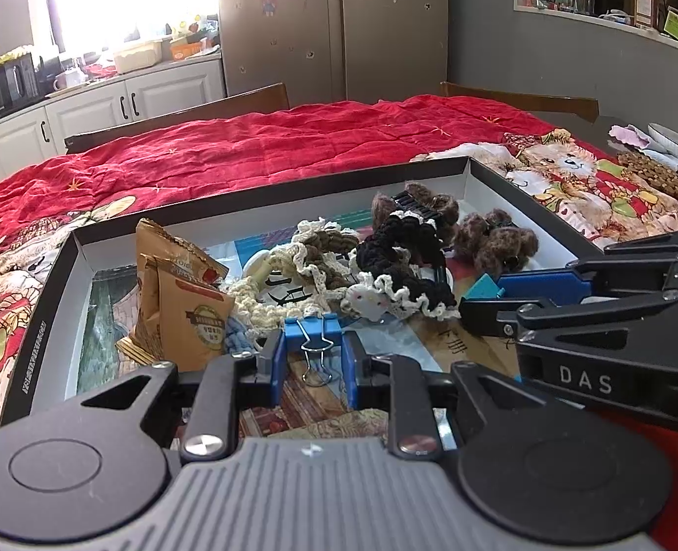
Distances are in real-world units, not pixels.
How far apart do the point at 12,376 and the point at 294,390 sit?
0.452 ft

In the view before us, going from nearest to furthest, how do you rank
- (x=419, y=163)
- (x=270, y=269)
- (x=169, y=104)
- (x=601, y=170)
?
(x=270, y=269)
(x=419, y=163)
(x=601, y=170)
(x=169, y=104)

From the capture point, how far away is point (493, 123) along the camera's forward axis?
0.48 metres

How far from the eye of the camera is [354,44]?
46.72 inches

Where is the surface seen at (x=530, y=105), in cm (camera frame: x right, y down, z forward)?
(46.7, -39.4, 72.6)

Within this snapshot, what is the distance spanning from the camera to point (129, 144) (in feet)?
1.44

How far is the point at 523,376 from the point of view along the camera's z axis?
11.7cm

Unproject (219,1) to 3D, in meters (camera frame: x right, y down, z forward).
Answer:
(-0.396, -0.937, 0.952)

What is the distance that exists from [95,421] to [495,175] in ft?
0.94

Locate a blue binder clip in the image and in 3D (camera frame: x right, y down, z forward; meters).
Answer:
(310, 330), at (-0.012, 0.024, 0.157)

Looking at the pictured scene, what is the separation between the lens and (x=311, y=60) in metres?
1.19

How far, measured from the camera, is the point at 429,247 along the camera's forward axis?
0.21 metres

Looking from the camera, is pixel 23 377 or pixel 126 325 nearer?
pixel 23 377

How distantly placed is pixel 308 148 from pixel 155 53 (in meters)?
1.60

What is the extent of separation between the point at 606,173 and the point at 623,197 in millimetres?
60

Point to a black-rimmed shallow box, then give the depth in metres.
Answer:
[38, 332], 0.145 metres

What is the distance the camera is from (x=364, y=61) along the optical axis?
123.8 cm

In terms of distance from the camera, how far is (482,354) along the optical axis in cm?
17.6

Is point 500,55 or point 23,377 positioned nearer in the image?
point 23,377
